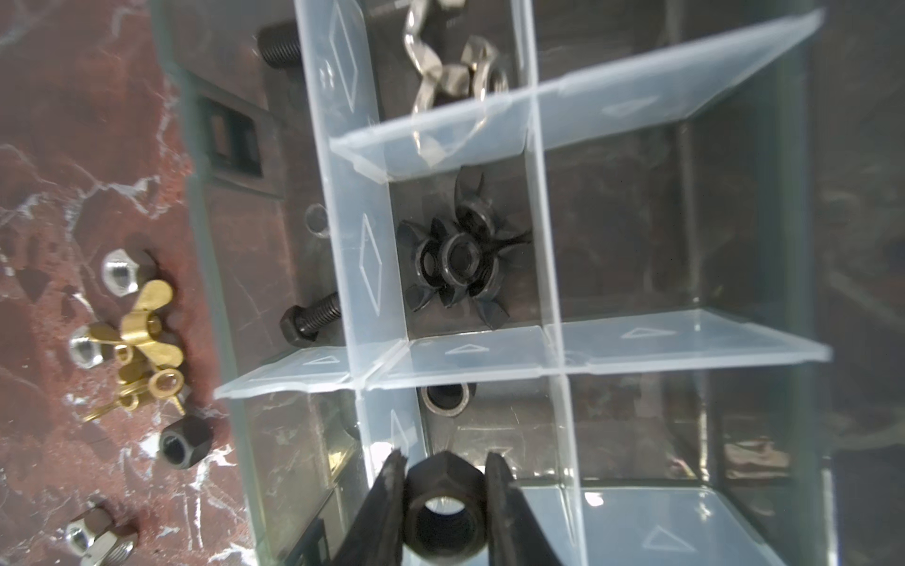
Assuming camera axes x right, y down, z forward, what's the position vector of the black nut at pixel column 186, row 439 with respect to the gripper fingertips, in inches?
(-5.7, 1.3, 3.5)

